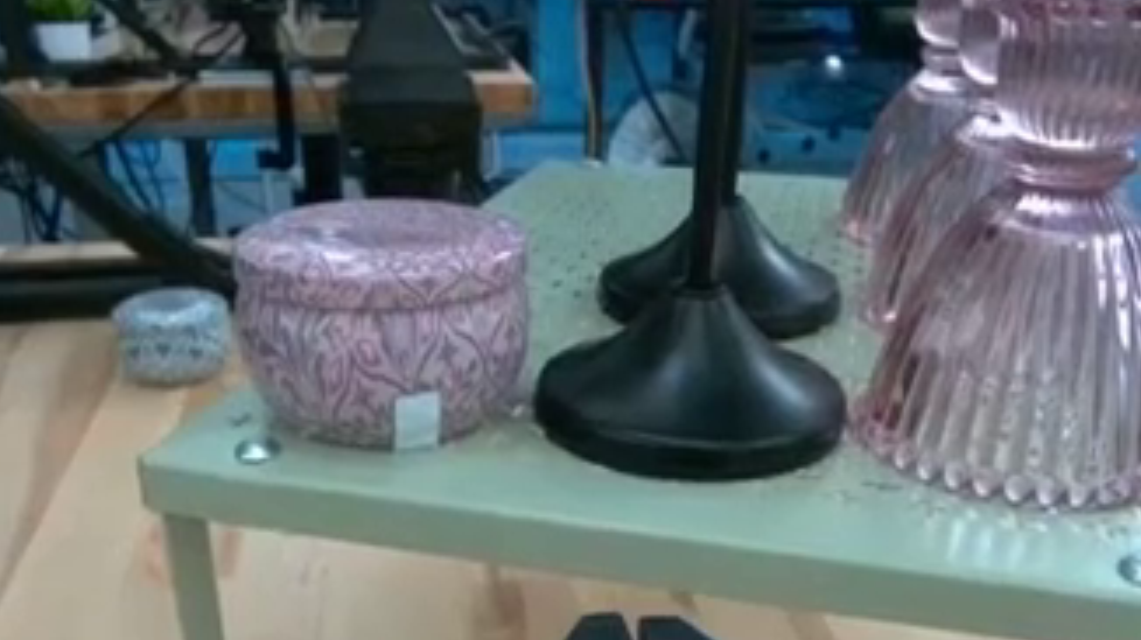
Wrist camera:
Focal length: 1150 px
Across the image, toward the round lavender holder @ (386, 299), which way does the stand @ (680, 400) need to go? Left or right? left
The stand @ (680, 400) won't move. To reach it, does the round lavender holder @ (386, 299) go up or down in the image? down
The round lavender holder @ (386, 299) narrower than 3 centimeters? Reply YES or NO. NO.
